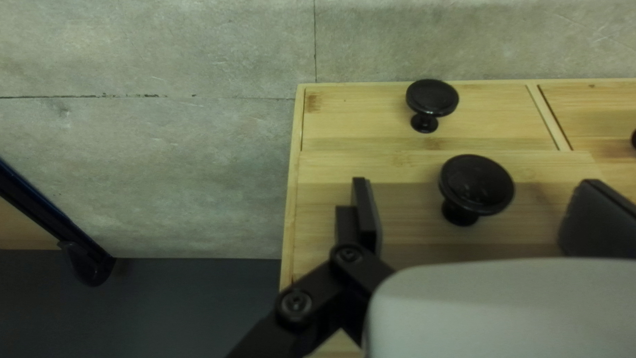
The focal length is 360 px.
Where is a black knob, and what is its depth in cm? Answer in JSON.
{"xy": [431, 94], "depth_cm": 21.2}
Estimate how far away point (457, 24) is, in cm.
22.7
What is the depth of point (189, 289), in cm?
52.4
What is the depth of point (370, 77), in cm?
26.1
